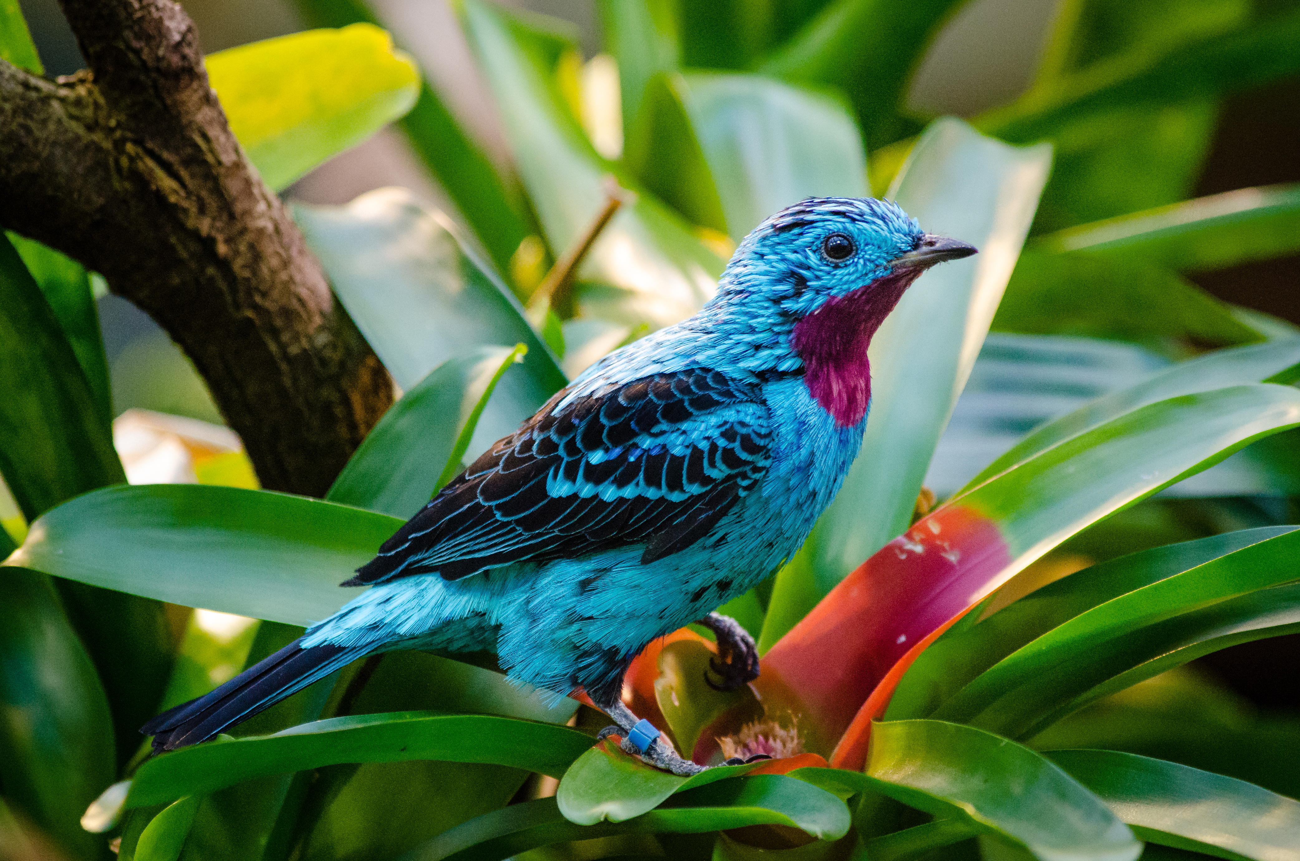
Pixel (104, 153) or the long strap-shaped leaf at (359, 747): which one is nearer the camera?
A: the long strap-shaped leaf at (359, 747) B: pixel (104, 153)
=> A
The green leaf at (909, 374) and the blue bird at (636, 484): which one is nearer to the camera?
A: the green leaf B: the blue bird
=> B
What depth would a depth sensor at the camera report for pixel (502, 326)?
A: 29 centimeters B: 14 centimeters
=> A
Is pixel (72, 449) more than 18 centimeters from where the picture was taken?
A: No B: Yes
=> B
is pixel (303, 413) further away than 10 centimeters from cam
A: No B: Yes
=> B
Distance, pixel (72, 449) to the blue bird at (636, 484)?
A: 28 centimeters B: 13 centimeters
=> B
